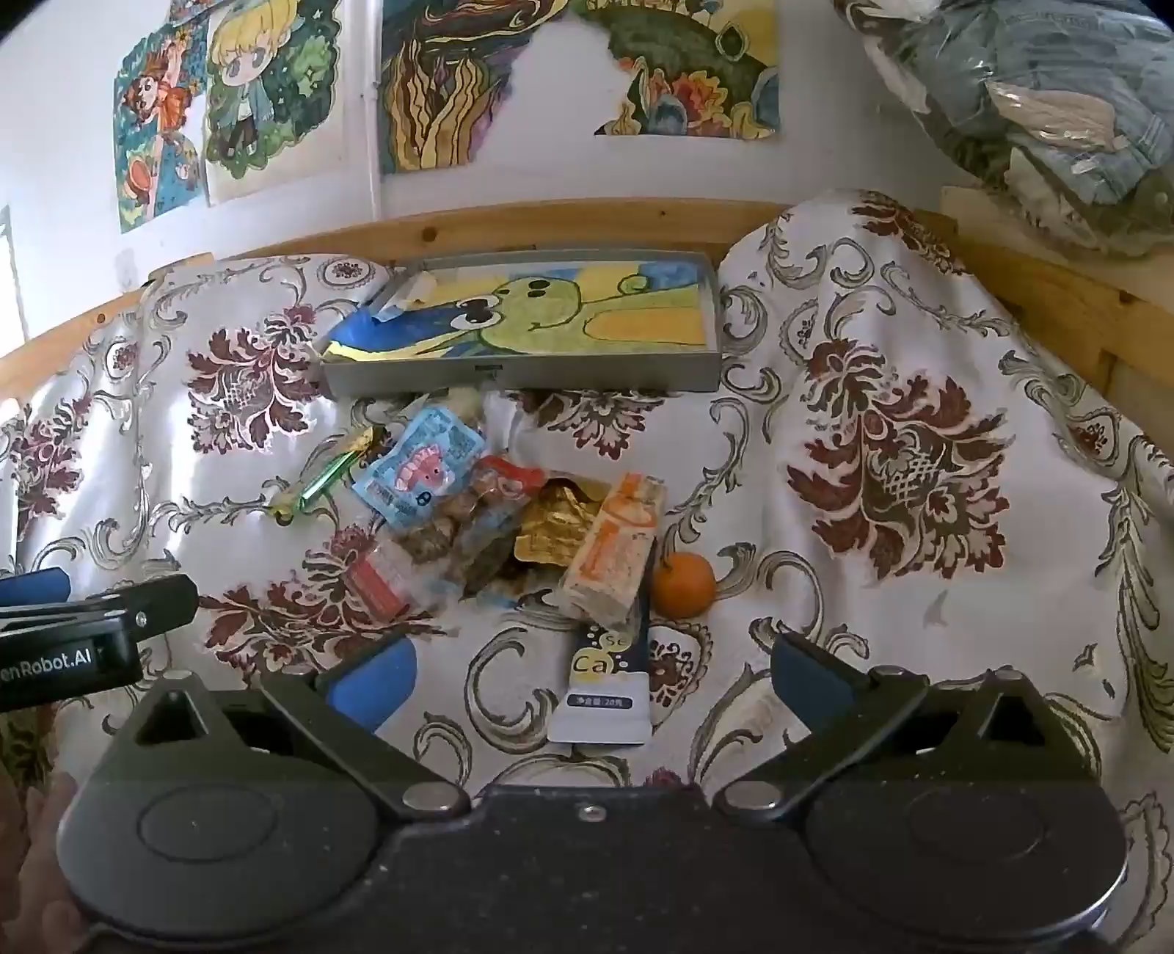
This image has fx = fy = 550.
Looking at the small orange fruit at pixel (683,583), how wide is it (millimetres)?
35 mm or so.
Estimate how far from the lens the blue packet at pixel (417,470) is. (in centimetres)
It's 37 cm away.
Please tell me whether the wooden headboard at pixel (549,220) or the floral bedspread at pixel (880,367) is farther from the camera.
My answer is the wooden headboard.
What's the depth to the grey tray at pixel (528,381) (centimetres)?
43 cm from the camera.
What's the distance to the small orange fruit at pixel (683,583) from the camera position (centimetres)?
Close to 28 cm.
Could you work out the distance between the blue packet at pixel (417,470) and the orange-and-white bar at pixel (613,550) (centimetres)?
About 17 cm.
